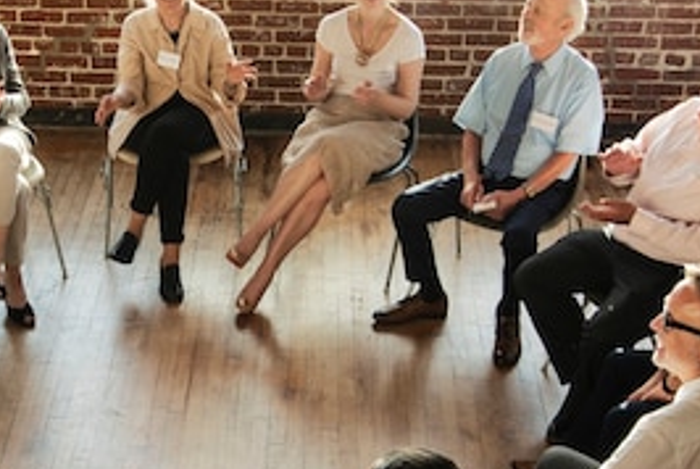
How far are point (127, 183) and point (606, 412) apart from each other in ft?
9.74

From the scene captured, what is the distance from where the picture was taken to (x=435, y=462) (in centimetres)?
271

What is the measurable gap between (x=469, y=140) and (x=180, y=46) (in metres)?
1.22

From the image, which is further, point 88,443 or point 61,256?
point 61,256

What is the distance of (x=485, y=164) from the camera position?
17.4 ft

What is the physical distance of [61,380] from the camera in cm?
488

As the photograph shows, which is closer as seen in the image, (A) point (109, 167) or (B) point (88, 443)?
(B) point (88, 443)

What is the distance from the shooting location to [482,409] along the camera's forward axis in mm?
4882

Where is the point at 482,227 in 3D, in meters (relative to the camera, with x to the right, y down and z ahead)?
(0.53, -0.02, 5.62)

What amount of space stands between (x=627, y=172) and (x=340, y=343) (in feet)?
4.05

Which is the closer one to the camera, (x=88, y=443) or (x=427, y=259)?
(x=88, y=443)

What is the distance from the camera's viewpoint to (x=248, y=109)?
710cm

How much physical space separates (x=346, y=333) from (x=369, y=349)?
0.15 m

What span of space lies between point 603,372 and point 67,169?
3.20 m

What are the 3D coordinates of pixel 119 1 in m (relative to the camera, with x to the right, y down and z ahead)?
(-1.16, -1.17, 6.85)

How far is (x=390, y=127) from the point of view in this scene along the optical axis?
18.1ft

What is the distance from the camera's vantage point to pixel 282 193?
17.9 feet

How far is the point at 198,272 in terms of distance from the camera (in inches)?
225

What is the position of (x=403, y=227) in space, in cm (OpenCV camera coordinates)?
(21, -2, 533)

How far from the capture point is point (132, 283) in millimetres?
5589

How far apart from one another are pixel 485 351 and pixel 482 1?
2.31m
